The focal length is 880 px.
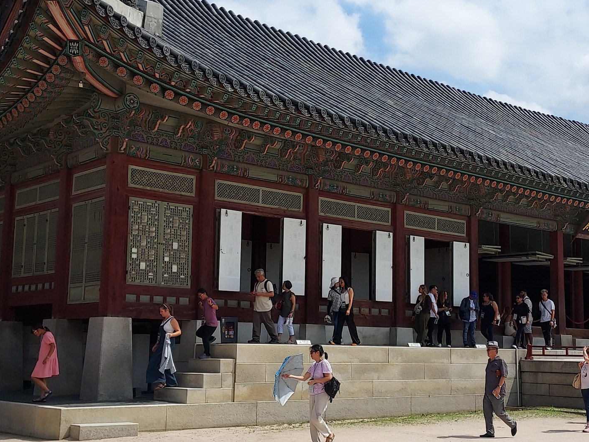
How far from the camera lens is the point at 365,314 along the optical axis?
788 inches

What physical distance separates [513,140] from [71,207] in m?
14.1

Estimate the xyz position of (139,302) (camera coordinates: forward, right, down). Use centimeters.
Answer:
(1624, -279, 148)

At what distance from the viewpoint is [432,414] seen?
57.7 feet

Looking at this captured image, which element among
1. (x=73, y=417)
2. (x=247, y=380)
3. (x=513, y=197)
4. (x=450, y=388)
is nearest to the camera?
(x=73, y=417)

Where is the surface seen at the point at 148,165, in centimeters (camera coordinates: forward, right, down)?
(1653, -268, -102)

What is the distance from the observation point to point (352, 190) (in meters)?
19.8

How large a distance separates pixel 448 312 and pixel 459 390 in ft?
8.14

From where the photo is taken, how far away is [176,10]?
71.4ft

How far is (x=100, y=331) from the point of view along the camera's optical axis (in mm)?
15539

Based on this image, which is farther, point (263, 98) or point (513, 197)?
point (513, 197)

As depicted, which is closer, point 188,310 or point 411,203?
point 188,310

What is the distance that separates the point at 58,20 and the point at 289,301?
6.56 meters

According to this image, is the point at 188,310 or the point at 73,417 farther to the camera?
the point at 188,310

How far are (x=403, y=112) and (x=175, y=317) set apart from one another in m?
9.38

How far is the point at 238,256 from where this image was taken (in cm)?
1769

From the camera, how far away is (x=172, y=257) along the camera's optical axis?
662 inches

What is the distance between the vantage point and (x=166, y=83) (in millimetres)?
14957

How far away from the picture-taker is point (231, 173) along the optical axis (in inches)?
698

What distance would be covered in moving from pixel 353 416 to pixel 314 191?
5.03 metres

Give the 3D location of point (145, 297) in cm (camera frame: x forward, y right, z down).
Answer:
(1632, -270, 140)

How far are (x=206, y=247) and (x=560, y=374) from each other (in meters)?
8.52

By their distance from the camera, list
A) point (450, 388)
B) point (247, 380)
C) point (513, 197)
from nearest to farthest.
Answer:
point (247, 380) → point (450, 388) → point (513, 197)
